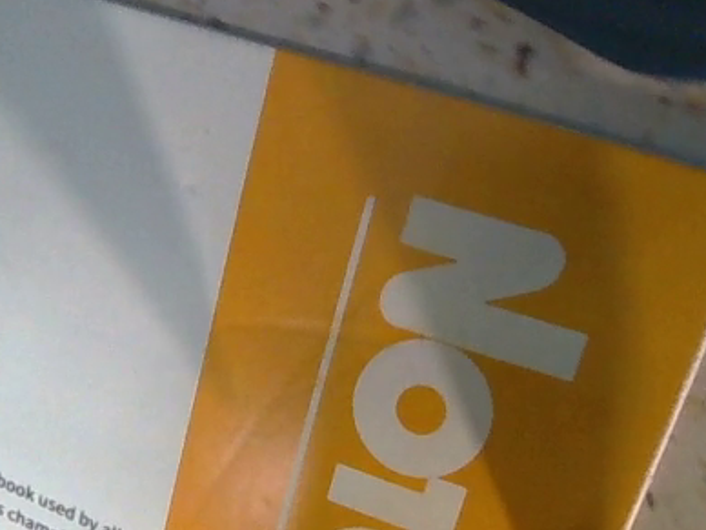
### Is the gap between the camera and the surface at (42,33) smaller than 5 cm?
no

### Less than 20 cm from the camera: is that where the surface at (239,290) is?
yes

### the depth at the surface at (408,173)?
9.0 cm

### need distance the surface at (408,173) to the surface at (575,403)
3.5 cm

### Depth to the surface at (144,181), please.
10.3 cm

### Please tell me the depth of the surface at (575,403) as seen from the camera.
8.5 cm

